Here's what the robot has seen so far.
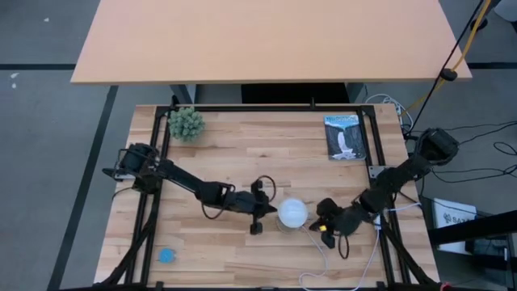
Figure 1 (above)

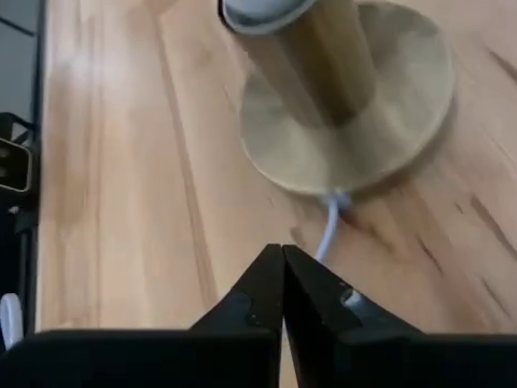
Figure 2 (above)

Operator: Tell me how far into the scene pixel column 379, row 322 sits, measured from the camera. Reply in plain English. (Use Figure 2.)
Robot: It's about 2.4 in away.
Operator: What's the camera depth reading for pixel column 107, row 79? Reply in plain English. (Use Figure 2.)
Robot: 10.8 in, roughly.
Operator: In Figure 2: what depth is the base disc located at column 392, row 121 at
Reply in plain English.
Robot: About 6.0 in.
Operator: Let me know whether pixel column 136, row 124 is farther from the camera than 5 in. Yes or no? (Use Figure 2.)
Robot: Yes.
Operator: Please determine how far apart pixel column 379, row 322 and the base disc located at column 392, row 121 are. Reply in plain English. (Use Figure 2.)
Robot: Straight line: 4.4 in.
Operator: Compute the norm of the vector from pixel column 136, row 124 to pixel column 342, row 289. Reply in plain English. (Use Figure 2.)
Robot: About 8.1 in.
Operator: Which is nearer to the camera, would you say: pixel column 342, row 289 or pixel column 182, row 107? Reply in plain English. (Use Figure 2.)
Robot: That would be pixel column 342, row 289.
